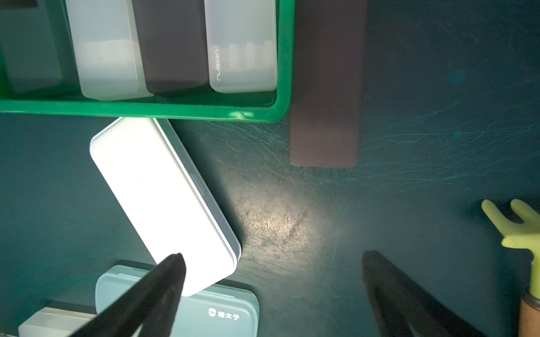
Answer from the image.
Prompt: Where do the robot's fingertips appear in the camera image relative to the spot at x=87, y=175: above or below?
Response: In the camera image, the robot's fingertips are below the spot at x=87, y=175.

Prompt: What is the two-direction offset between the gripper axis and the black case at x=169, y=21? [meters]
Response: The gripper should go 0.098 m to the left and 0.118 m up.

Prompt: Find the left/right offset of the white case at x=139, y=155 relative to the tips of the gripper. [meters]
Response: Estimate: 0.143 m to the left.

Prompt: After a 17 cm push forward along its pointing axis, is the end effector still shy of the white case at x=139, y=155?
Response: Nope.

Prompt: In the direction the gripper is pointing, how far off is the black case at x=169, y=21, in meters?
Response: 0.155 m.

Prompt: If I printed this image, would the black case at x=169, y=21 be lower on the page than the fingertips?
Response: Nope.

